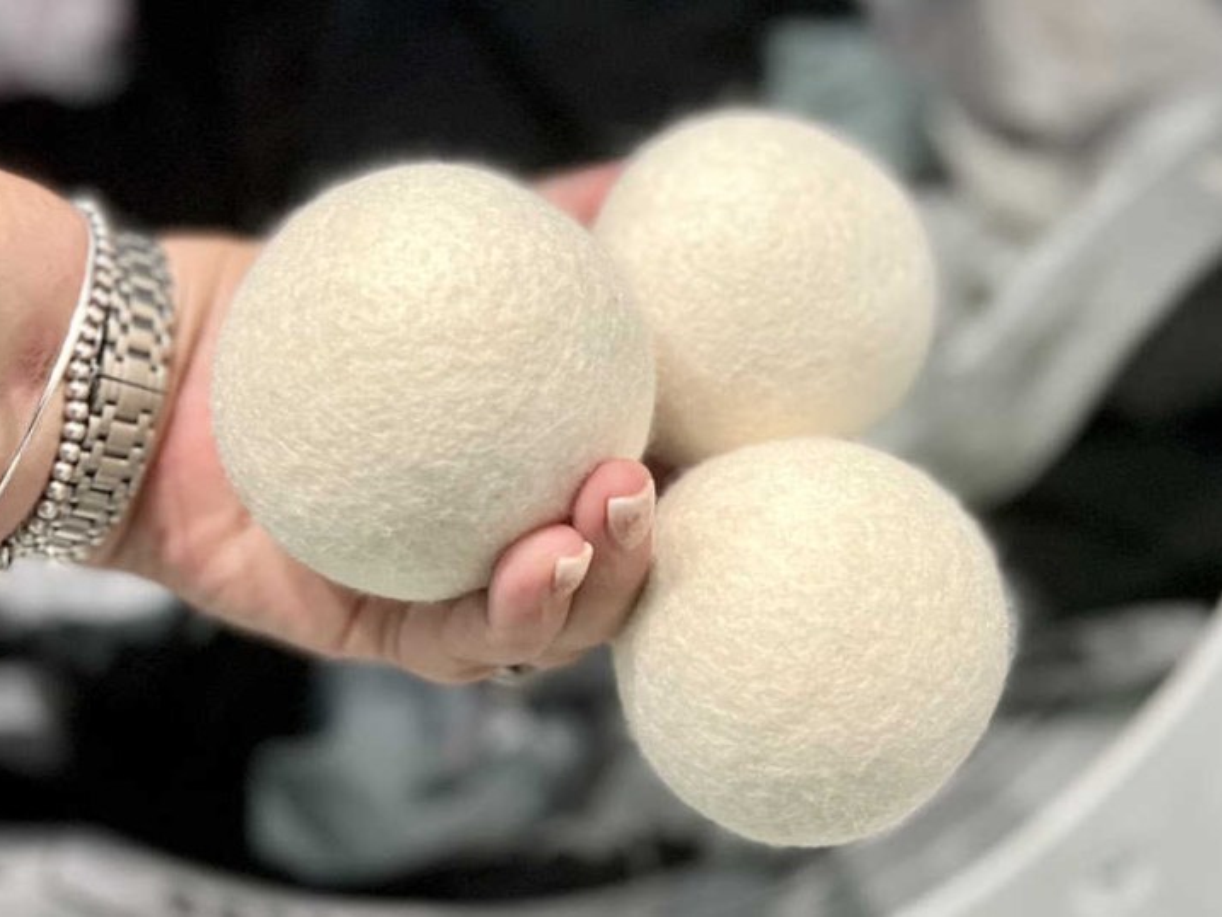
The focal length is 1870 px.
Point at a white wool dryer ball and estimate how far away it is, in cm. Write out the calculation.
Position in the image: (426, 377)
Endpoints: (254, 513), (597, 244)
Apparent size = √((597 − 254)² + (513 − 244)²) = 436 px
Real size ≈ 7.2 cm
Distance = focal length × real size ÷ apparent size = 1870 × 7.2 ÷ 436 = 30.9 cm
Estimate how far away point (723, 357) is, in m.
0.344
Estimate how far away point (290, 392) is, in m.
0.308
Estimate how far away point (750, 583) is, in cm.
31.6
